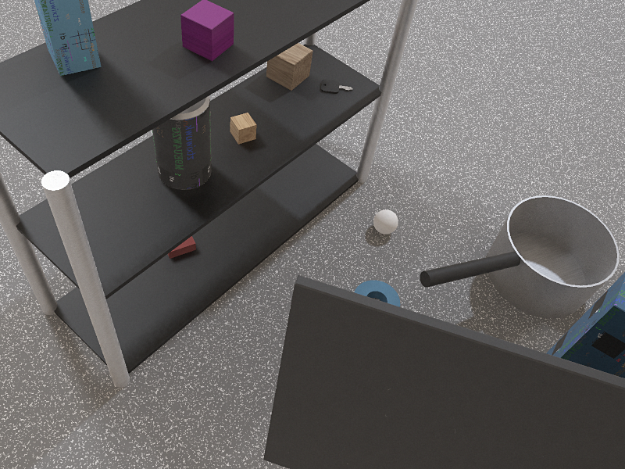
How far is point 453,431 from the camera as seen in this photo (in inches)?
18.38

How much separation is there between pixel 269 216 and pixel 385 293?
22.5cm

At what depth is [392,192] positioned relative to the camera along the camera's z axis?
1038 millimetres

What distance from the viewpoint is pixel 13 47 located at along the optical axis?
1.149 meters

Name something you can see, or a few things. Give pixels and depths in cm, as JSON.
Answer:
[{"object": "pot", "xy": [549, 249], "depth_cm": 99.7}, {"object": "ball", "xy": [385, 221], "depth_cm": 95.1}, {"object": "cube", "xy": [243, 128], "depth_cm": 77.0}, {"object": "block", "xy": [291, 66], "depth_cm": 83.5}]

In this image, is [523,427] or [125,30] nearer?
[523,427]

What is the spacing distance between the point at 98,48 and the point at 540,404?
0.494m

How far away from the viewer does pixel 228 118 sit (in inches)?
32.10

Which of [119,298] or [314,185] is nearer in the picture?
[119,298]

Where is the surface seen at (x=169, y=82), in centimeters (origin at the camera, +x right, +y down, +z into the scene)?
(-13.3, -14.2, 55.9)

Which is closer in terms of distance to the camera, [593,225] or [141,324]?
[141,324]

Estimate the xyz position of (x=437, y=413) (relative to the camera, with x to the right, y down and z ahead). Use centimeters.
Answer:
(9.4, 13.5, 45.1)

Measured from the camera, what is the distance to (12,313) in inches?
32.23

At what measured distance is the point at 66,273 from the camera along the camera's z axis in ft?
2.104

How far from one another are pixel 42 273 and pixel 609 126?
1090mm

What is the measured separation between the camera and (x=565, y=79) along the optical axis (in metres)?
1.299

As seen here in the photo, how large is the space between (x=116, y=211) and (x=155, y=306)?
0.637ft

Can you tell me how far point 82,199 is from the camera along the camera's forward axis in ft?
2.307
